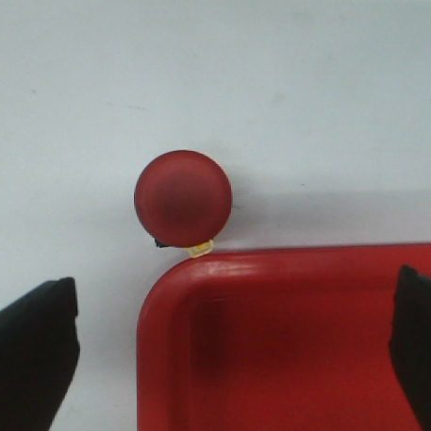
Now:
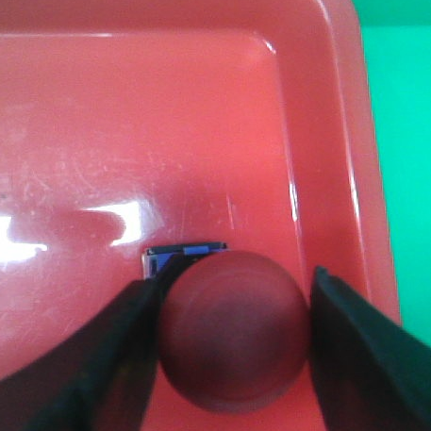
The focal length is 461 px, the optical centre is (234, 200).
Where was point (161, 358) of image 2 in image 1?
on the gripper
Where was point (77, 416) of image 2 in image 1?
on the gripper
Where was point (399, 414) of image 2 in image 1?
on the gripper
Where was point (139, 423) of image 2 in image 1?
on the gripper
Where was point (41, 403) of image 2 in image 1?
on the gripper
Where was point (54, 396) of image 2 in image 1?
on the gripper
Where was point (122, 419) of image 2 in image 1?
on the gripper
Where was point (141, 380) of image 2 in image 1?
on the gripper
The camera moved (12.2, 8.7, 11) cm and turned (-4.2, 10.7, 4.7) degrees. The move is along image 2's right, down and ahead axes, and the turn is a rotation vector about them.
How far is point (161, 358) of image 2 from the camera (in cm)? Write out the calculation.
Same point in image 1: it moves with the camera, so can't triangulate
Depth ≈ 11.0 cm
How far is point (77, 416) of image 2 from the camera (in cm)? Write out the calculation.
Same point in image 1: it moves with the camera, so can't triangulate
Depth ≈ 6.8 cm
